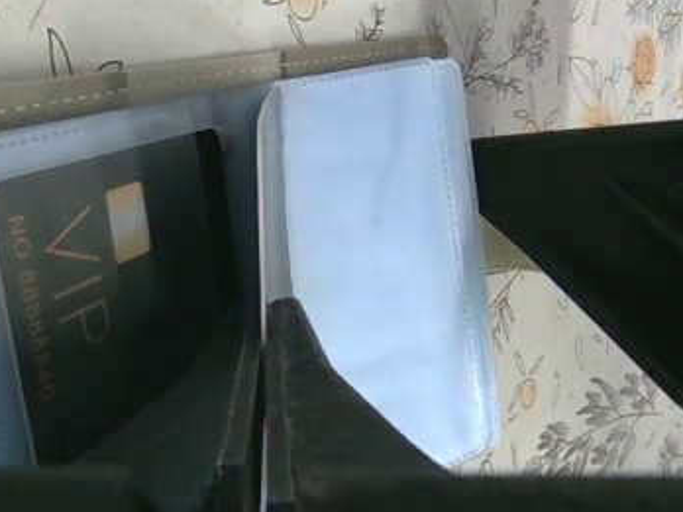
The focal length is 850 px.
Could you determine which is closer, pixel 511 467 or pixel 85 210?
pixel 85 210

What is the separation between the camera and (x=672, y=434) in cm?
35.5

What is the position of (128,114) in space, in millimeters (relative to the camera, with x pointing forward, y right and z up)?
(131, -34, 23)

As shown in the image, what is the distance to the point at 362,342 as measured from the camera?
17.6 cm

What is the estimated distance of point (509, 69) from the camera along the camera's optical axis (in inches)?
9.42

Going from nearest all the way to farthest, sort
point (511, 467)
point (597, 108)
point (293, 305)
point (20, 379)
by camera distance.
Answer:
1. point (20, 379)
2. point (293, 305)
3. point (511, 467)
4. point (597, 108)

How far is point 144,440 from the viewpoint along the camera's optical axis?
0.275 ft

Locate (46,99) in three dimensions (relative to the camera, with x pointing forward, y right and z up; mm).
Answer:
(130, -47, 25)

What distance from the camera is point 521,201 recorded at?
0.644ft

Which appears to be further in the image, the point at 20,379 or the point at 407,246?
the point at 407,246

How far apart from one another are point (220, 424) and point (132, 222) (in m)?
0.053

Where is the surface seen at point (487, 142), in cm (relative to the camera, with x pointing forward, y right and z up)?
(19.8, 3.3, 2.7)

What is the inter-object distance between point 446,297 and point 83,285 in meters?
0.091

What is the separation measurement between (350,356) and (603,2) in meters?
0.172

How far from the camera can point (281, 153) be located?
0.162m

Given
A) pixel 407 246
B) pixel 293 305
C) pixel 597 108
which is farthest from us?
pixel 597 108

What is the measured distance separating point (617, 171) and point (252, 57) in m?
0.083

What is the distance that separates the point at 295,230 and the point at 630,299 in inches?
3.00

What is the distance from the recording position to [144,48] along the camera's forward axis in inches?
5.69

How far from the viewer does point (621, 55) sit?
0.967ft

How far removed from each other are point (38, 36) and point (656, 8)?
0.838 ft

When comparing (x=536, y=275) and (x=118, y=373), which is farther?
(x=536, y=275)

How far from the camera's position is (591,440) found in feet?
0.974
